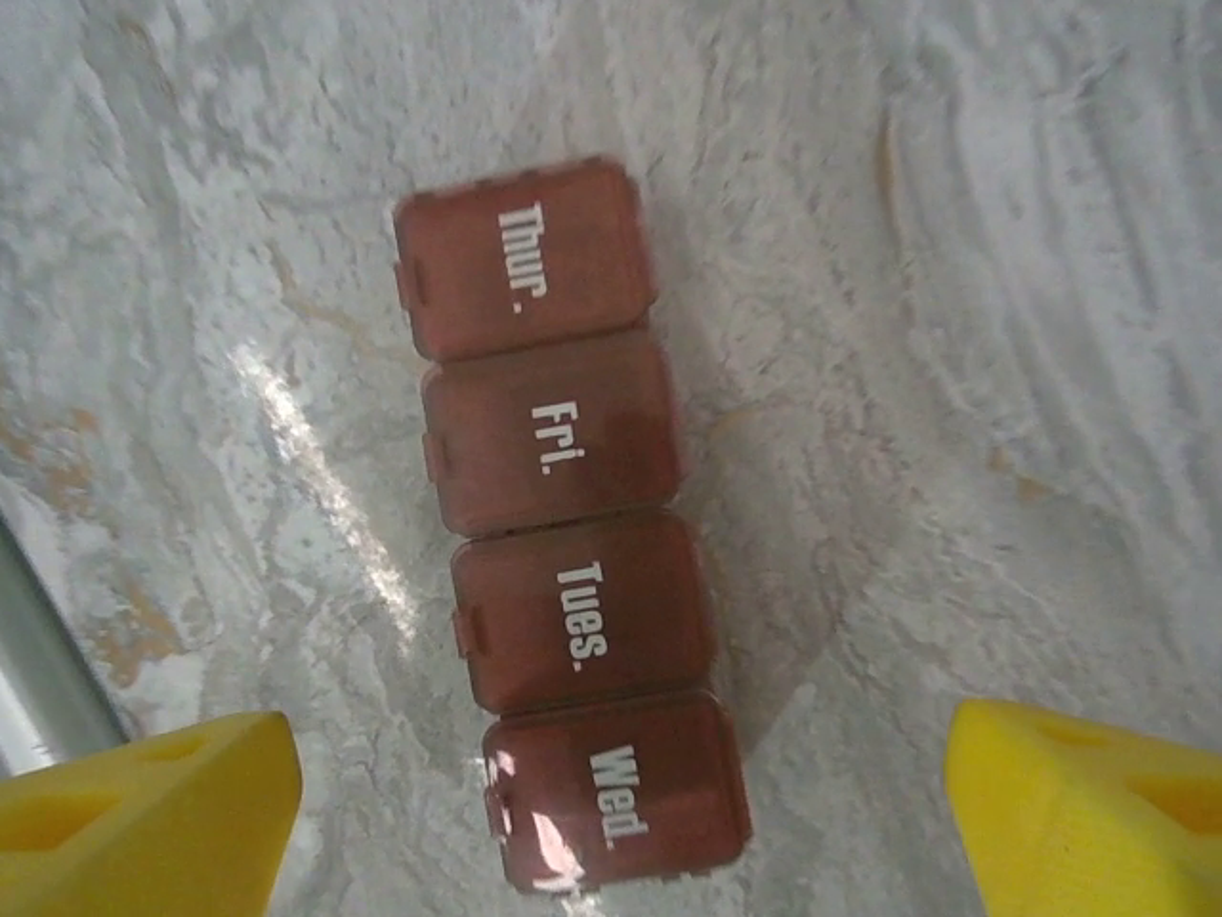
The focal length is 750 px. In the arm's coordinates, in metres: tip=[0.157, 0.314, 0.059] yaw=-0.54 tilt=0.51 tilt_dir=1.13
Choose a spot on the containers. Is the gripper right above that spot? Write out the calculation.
Containers: at (564, 528)
Where the gripper would land: (629, 693)
Offset right in the picture ~ -0.010 m
Offset up in the picture ~ 0.027 m
Picture right, in the arm's axes = (cos(yaw), sin(yaw)) = (cos(-0.54), sin(-0.54)) = (0.858, -0.514)
Picture up, in the arm's axes = (-sin(yaw), cos(yaw)) = (0.514, 0.858)
Move = offset right * picture right + offset up * picture up = -0.010 * (0.858, -0.514) + 0.027 * (0.514, 0.858) = (0.005, 0.028) m
Goal = tip + move = (0.157, 0.314) + (0.005, 0.028) = (0.162, 0.342) m
Length of the move = sqrt(0.005**2 + 0.028**2) = 0.028 m
Lined up (within 0.02 m)? 0.028 >= 0.02, so no
